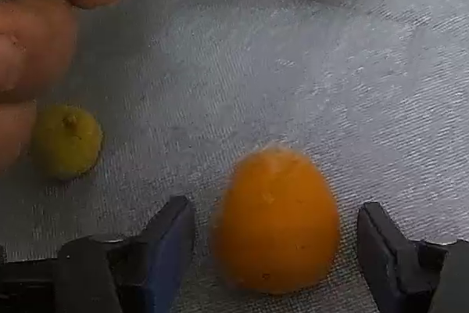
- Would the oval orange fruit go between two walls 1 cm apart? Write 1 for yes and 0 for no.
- 0
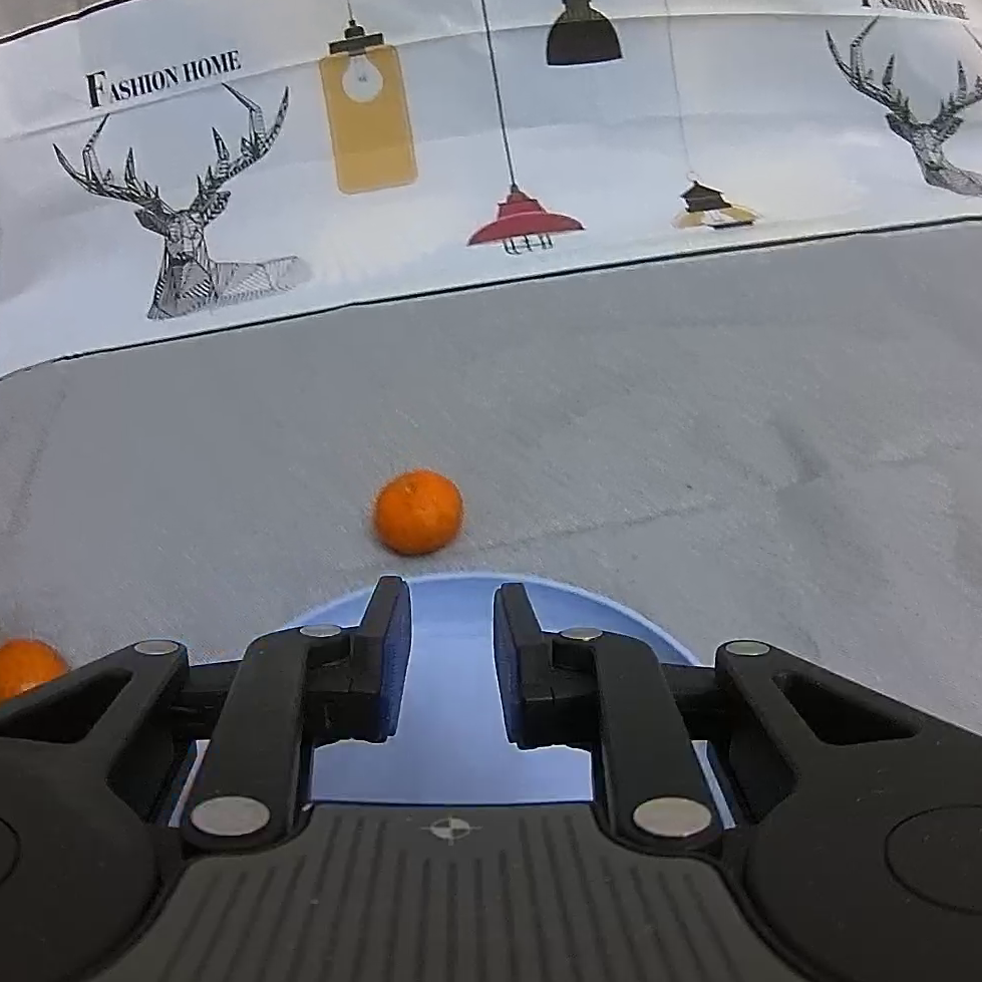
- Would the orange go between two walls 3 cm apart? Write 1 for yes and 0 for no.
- 0
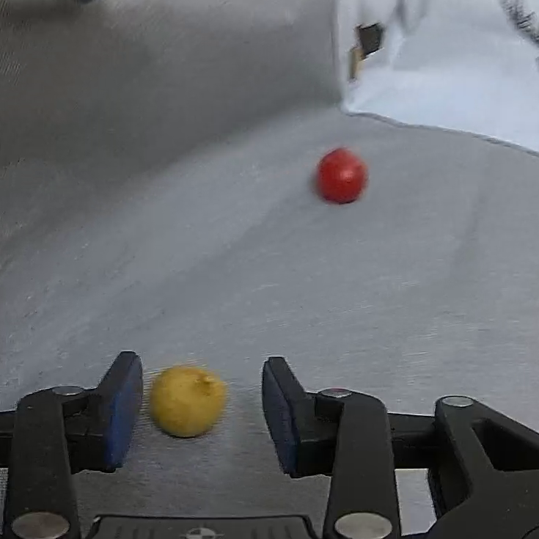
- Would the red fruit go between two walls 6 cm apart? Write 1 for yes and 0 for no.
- 1
